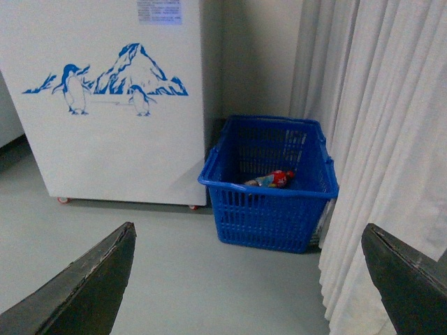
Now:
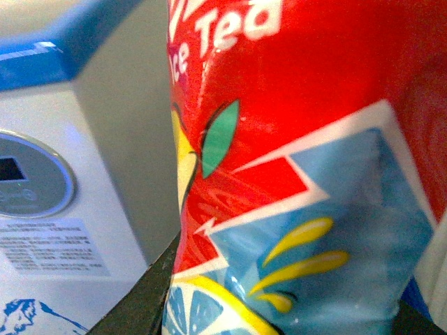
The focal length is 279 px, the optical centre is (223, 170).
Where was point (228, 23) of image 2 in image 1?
out of view
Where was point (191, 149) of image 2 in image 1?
out of view
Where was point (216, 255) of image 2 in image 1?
out of view
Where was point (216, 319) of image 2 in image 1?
out of view
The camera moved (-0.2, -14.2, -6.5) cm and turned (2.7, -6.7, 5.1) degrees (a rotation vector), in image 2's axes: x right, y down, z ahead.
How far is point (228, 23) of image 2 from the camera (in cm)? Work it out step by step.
Match in image 1: out of view, so can't triangulate
Depth by eye ≈ 5.4 cm
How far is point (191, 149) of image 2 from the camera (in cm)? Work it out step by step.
Match in image 1: out of view, so can't triangulate
Depth by eye ≈ 6.4 cm
